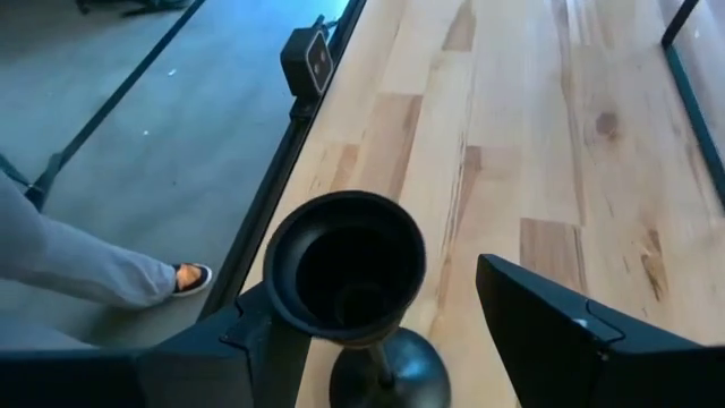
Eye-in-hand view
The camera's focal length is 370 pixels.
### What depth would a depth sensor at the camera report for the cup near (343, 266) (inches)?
3.7

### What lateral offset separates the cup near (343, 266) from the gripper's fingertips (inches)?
0.7 to the left

